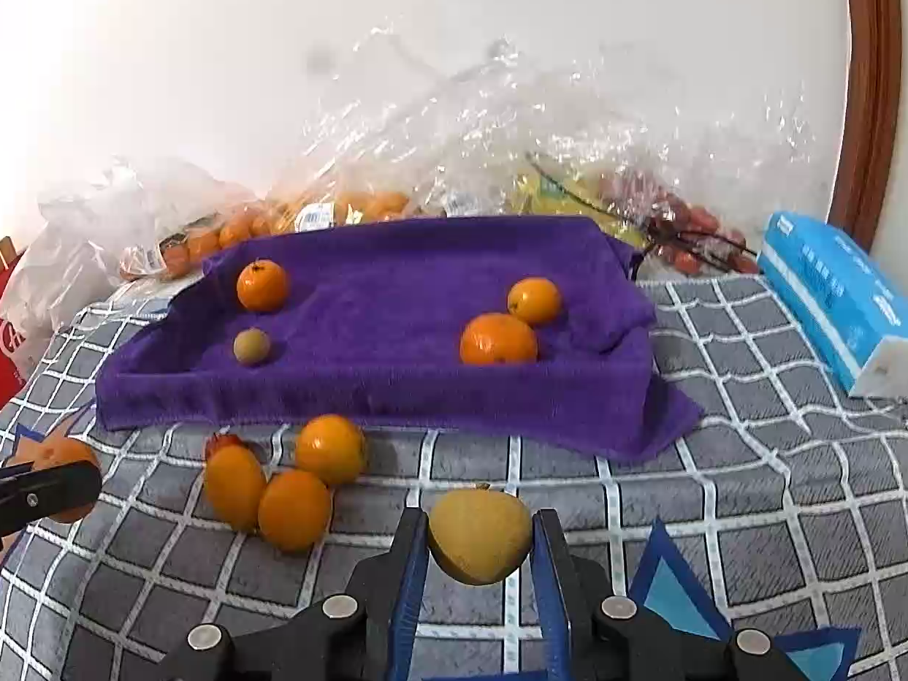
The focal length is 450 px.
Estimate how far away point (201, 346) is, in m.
0.299
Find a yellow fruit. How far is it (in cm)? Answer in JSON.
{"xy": [480, 536], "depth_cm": 10.5}
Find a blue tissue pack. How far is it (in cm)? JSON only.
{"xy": [844, 302], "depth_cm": 21.9}
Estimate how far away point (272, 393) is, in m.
0.224
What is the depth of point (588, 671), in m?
0.065
